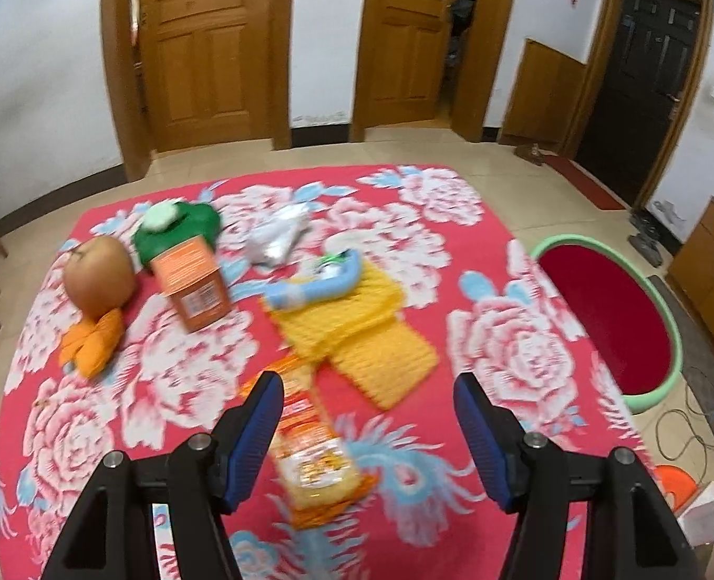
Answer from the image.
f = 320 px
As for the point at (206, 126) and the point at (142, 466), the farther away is the point at (206, 126).
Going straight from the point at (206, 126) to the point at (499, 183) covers 1.8 m.
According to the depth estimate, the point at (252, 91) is 1.6 m from the camera.
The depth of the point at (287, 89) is 1.5 m.
